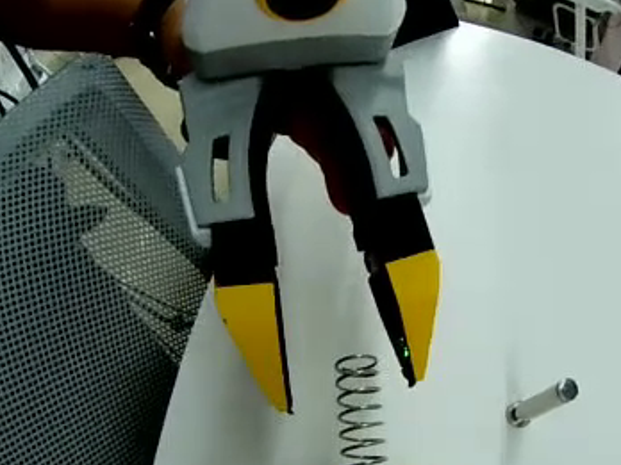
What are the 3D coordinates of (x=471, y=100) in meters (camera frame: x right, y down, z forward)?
(0.172, -0.154, 0.376)

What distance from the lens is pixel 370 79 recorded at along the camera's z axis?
0.14 m

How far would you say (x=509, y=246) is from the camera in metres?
0.25

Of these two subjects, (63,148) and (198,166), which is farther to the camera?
(63,148)

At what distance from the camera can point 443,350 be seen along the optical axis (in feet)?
0.67

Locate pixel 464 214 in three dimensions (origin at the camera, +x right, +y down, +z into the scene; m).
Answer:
(0.116, -0.016, 0.270)

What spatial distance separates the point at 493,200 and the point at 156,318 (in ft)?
0.88

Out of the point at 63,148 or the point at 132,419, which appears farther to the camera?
the point at 132,419

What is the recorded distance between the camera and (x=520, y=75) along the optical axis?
0.43 metres

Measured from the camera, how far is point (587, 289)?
0.22 meters

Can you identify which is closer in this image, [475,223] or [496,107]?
[475,223]

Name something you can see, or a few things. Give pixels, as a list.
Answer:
- spring [357, 428]

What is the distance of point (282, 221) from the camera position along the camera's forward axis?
0.897 feet

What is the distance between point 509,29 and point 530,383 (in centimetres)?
270.5

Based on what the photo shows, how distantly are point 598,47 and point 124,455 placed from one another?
2.65m

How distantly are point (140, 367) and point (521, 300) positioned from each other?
25.8 centimetres

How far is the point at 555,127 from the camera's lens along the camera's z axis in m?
0.35

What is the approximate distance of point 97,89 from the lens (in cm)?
18.8
